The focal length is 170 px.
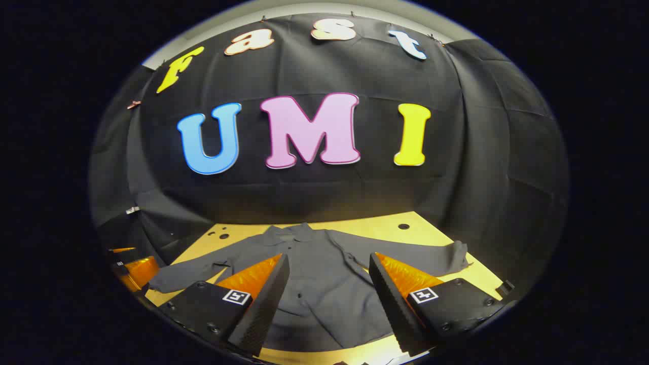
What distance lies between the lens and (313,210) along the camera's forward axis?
0.732 m

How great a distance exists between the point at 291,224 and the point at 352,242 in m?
0.325

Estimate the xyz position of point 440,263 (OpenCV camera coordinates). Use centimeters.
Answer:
(36.4, 27.8, 36.6)

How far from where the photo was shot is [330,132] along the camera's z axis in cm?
56.5

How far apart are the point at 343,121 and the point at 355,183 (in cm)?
29.2

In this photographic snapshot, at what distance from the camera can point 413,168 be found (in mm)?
679

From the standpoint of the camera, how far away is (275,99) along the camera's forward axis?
1.617 feet

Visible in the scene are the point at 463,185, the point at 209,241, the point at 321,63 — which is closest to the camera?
the point at 321,63

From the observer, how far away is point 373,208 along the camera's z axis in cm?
75.7

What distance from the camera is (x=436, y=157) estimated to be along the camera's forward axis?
0.668 meters

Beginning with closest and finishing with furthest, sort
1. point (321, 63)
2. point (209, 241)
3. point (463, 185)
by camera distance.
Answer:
point (321, 63), point (209, 241), point (463, 185)

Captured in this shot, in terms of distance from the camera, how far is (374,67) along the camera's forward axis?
0.481 meters

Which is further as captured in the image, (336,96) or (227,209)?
(227,209)

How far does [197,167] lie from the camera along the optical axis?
0.541 m

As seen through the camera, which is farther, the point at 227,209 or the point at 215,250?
the point at 227,209

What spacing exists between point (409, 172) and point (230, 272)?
842 mm

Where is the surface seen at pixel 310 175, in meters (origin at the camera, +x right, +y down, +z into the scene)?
(-0.062, -0.052, 0.640)

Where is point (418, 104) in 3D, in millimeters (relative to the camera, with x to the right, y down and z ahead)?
(415, -419, 559)

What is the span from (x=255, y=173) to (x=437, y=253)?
0.768 m

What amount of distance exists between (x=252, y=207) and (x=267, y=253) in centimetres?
27.5

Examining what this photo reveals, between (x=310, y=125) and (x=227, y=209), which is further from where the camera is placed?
(x=227, y=209)

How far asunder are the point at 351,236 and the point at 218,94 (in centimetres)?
86.6

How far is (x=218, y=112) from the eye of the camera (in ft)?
1.562
